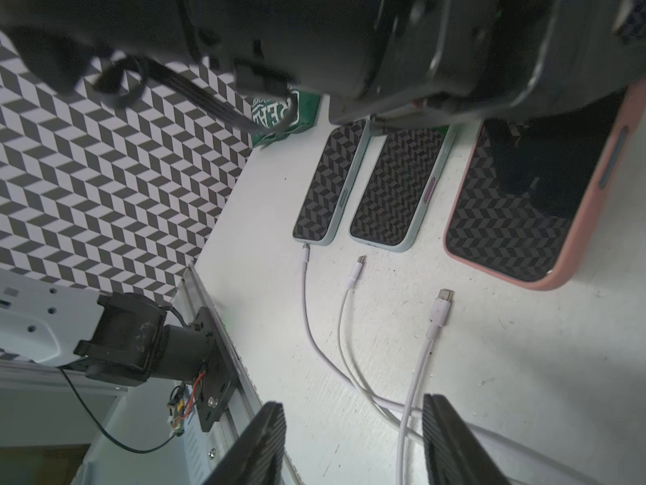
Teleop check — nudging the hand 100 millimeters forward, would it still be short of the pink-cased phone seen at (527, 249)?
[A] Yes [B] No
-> [B] No
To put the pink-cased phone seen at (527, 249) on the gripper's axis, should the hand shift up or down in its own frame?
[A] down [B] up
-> [B] up
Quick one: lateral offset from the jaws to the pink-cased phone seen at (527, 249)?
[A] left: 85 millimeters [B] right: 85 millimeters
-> [B] right: 85 millimeters
